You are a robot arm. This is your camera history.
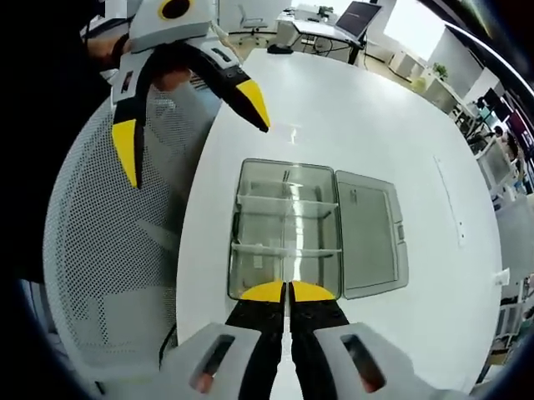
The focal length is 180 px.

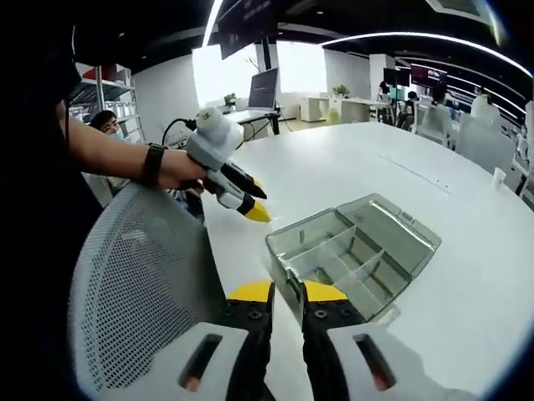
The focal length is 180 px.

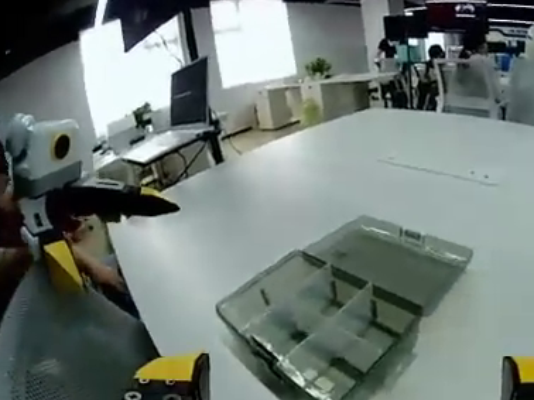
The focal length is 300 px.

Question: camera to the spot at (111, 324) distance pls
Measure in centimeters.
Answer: 30.9 cm

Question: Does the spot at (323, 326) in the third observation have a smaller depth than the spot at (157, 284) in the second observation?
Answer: nope

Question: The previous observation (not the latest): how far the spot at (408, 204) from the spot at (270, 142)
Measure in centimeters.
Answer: 59.6 cm

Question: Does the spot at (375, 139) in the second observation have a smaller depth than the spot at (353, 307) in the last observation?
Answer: nope

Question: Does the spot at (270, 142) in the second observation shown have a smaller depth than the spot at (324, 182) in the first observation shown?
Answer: nope

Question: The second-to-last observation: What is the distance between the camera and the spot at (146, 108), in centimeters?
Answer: 325.8 cm

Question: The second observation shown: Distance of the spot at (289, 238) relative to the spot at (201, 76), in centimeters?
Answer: 474.1 cm

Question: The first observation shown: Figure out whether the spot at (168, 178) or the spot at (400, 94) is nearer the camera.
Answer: the spot at (168, 178)

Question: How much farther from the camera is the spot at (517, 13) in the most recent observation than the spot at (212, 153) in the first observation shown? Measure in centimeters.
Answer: 324.8 cm

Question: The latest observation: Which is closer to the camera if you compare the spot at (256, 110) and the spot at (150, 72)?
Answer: the spot at (150, 72)

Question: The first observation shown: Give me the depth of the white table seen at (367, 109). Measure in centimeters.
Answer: 38.4 cm

